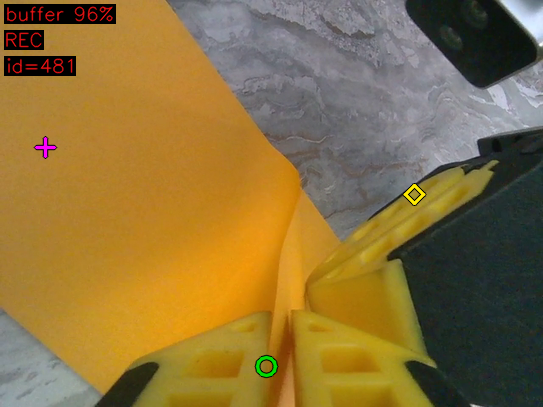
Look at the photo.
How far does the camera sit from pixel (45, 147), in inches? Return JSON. {"value_in": 3.7}
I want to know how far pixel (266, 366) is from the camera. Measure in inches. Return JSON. {"value_in": 2.5}
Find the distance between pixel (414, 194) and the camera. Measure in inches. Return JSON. {"value_in": 4.5}
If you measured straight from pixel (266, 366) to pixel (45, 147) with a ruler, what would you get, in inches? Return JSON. {"value_in": 3.3}
